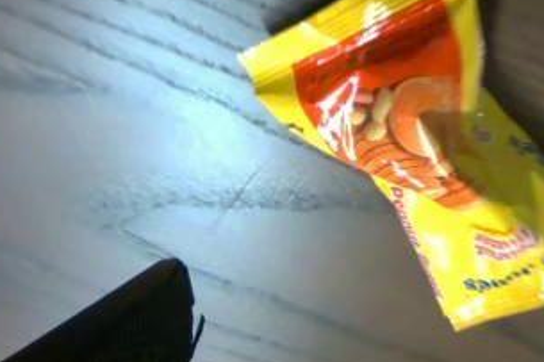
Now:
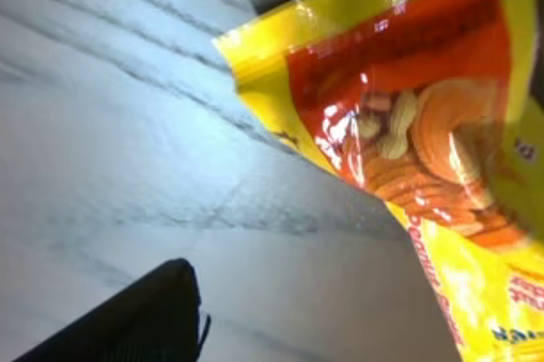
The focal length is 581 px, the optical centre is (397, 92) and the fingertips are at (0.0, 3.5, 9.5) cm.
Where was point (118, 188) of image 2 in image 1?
[158, 176]
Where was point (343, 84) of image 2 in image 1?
[336, 85]
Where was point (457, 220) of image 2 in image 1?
[427, 186]
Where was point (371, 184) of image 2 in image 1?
[361, 161]
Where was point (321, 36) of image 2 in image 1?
[319, 49]
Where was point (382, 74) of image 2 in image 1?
[365, 76]
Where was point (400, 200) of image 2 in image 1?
[383, 173]
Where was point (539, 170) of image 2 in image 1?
[494, 149]
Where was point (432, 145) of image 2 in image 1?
[404, 128]
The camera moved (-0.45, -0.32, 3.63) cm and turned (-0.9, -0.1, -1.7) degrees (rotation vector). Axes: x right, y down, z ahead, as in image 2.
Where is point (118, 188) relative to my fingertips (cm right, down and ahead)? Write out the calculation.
Match in image 1: (158, 176)
Lens distortion: small
Without the rotation = (158, 176) rotated by (0.9, 0.1, 1.7) degrees = (157, 160)
Shift in x = 157 - 118 = 39 px
Pixels from centre = 157 - 397 = -240 px
Depth = (focal length * move right - pixels from centre * move ahead) / shift = (581 * (-0.45) - (-240) * 3.63) / 39 = (-261.45 - (-871.2)) / 39 = 609.75 / 39 = 15.6 cm
Right of the camera = (x - centre x) * depth / focal length = (118 - 397) * 15.6 / 581 = -7.5 cm
Down from the camera = (y - centre y) * depth / focal length = (188 - 92) * 15.6 / 581 = 2.6 cm
From the fingertips = (right, down, depth) - fingertips = (-7.5, 2.6, 15.6) - (0.0, 3.5, 9.5) = (-7.5, -0.9, 6.1) cm
Between the fingers? no
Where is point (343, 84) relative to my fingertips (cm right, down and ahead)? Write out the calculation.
Match in image 1: (336, 85)
Lens distortion: small, but the parallax is too slight for a reliable depth
Depth by eye ~ 11.2 cm
Right of the camera = (x - centre x) * depth / focal length = (343 - 397) * 11.2 / 581 = -1.0 cm
Down from the camera = (y - centre y) * depth / focal length = (84 - 92) * 11.2 / 581 = -0.2 cm
From the fingertips = (right, down, depth) - fingertips = (-1.0, -0.2, 11.2) - (0.0, 3.5, 9.5) = (-1.0, -3.7, 1.7) cm
Between the fingers? no
